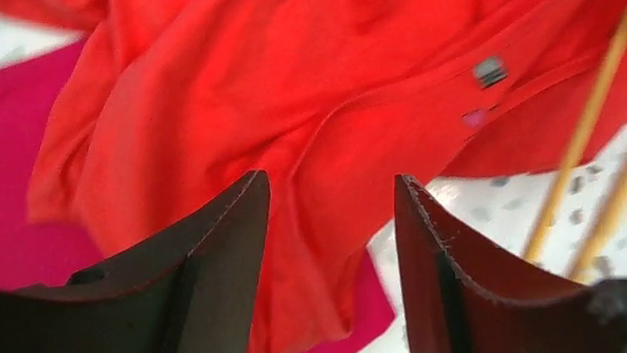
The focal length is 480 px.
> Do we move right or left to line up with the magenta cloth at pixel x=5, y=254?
Left.
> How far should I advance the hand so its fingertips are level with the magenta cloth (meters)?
0.028 meters.
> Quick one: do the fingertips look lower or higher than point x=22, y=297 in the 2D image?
Higher.
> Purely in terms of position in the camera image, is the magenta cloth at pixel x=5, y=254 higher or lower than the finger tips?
Lower.
